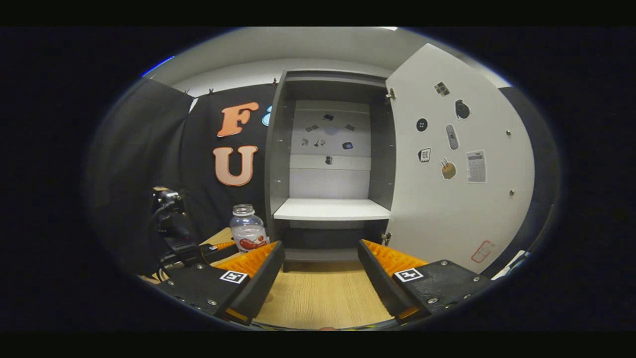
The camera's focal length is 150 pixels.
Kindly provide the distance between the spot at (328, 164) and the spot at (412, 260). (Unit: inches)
roughly 25.6in
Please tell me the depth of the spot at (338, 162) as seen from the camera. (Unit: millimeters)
roughly 702mm
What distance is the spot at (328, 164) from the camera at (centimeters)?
roughly 70.3cm
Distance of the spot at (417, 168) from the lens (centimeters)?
roughly 29.7cm
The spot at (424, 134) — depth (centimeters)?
roughly 24.9cm
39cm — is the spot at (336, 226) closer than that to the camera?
no
